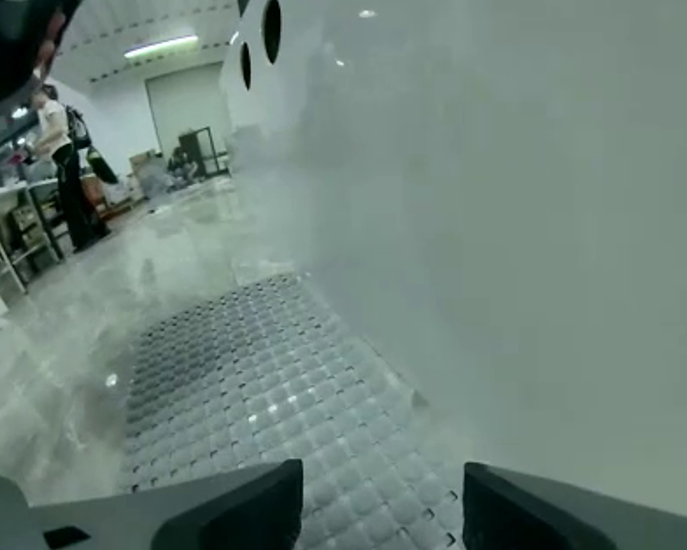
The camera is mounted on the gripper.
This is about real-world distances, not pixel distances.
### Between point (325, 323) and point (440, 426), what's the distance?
248 millimeters

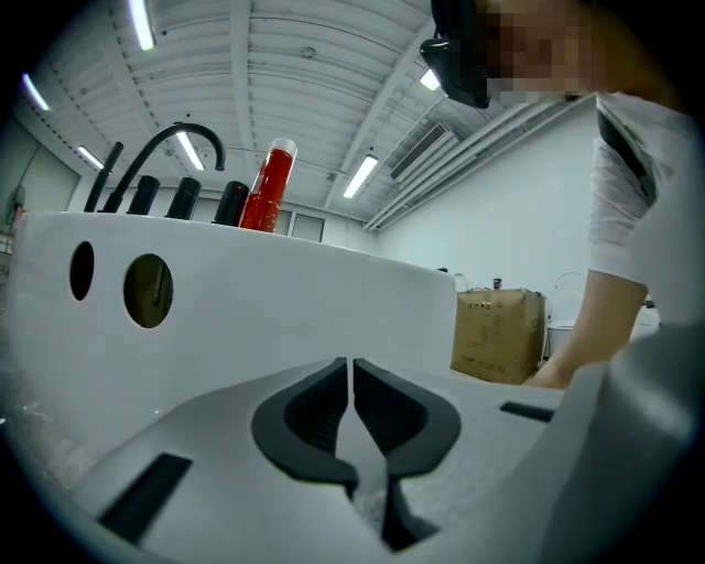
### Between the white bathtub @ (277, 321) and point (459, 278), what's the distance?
2417 millimeters

